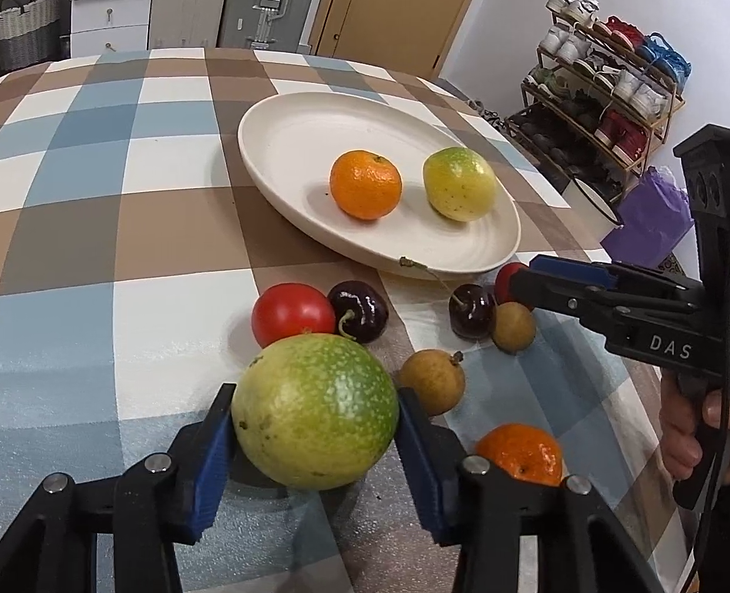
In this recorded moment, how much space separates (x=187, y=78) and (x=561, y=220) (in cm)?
45.4

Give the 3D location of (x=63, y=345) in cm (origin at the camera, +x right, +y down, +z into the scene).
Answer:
(-13.4, 2.2, 12.0)

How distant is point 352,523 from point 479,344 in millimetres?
128

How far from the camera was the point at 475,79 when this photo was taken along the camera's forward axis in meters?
2.438

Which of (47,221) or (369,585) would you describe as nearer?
(369,585)

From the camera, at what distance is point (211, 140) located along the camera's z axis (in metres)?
0.246

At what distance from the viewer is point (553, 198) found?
417mm

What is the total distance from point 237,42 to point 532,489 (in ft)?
7.169

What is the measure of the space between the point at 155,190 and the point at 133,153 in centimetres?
5.3

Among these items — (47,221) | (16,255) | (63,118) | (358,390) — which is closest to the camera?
(358,390)

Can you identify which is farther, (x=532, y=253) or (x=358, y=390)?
(x=532, y=253)

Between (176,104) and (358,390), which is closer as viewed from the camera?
(358,390)

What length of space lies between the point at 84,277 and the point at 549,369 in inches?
11.28

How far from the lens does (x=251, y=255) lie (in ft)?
0.625

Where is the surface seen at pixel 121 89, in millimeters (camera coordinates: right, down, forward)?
(-238, -215, 261)

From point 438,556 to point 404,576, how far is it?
18 mm

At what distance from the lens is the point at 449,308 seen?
20.7 cm

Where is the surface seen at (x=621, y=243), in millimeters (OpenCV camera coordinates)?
(1083, -221, 1223)

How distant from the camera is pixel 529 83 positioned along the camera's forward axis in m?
1.488

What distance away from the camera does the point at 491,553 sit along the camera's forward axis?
0.045m

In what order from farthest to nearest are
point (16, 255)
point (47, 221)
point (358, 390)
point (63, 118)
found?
point (63, 118)
point (47, 221)
point (16, 255)
point (358, 390)

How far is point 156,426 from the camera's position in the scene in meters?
0.120

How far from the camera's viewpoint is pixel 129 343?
5.31 inches
